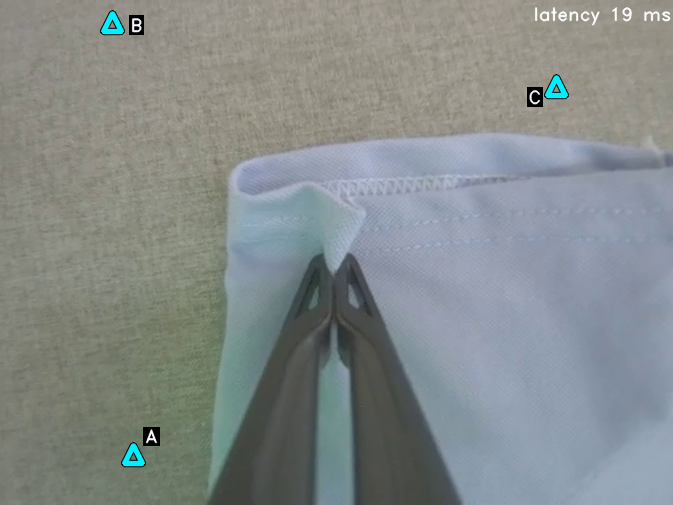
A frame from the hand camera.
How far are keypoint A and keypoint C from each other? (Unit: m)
0.176 m
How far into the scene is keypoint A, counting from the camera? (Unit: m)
0.101 m
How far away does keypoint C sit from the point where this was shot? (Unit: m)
0.109 m
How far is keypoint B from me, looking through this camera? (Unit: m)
0.102 m
